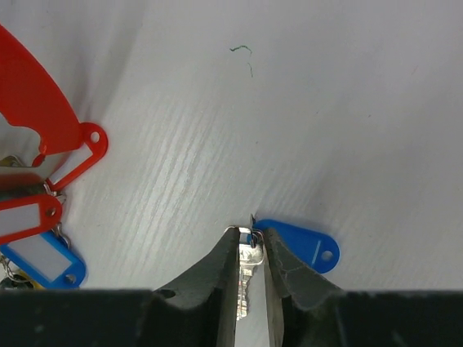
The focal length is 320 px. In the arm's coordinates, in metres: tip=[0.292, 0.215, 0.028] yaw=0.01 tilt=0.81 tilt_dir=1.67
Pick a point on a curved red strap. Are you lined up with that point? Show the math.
Curved red strap: pixel (29, 100)
Spot straight below the gripper: (255, 226)
Error right in the image ≈ -0.094 m
Error up in the image ≈ 0.060 m
Image right, in the arm's axes = (cos(yaw), sin(yaw)) = (cos(0.01), sin(0.01)) = (1.000, 0.010)
Image up, in the arm's axes = (-sin(yaw), cos(yaw)) = (-0.010, 1.000)
Move = error right × image right + error up × image up = -0.094 × (1.000, 0.010) + 0.060 × (-0.010, 1.000) = (-0.095, 0.059) m
Goal = tip + move = (0.292, 0.215) + (-0.095, 0.059) = (0.197, 0.274) m
Length of the move = √((-0.095)² + 0.059²) = 0.112 m
Lined up (within 0.02 m)? 0.112 ≥ 0.02, so no
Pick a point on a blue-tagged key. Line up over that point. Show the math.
Blue-tagged key: pixel (314, 248)
Spot straight below the gripper: (255, 226)
Error right in the image ≈ 0.031 m
Error up in the image ≈ -0.010 m
Image right, in the arm's axes = (cos(yaw), sin(yaw)) = (cos(0.01), sin(0.01)) = (1.000, 0.010)
Image up, in the arm's axes = (-sin(yaw), cos(yaw)) = (-0.010, 1.000)
Move = error right × image right + error up × image up = 0.031 × (1.000, 0.010) + (-0.010) × (-0.010, 1.000) = (0.031, -0.010) m
Goal = tip + move = (0.292, 0.215) + (0.031, -0.010) = (0.323, 0.205) m
Length of the move = √(0.031² + (-0.010)²) = 0.033 m
Lined up to begin with (within 0.02 m)? 0.033 ≥ 0.02, so no
